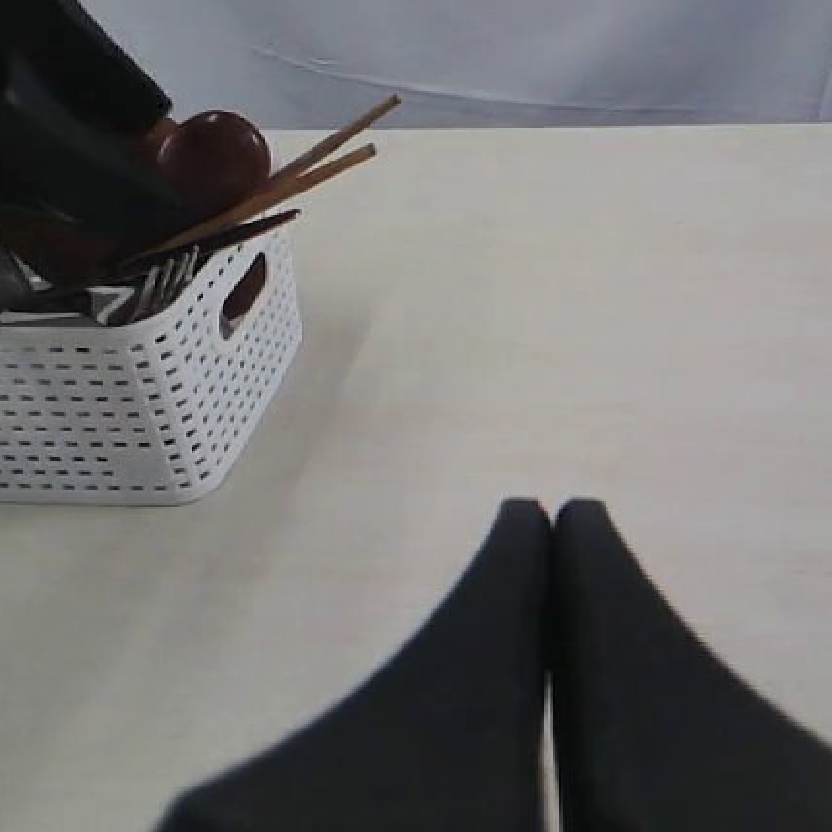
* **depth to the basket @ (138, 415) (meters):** 0.356
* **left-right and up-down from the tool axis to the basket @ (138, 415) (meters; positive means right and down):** (-0.143, 0.080)
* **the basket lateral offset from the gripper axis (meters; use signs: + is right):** -0.143
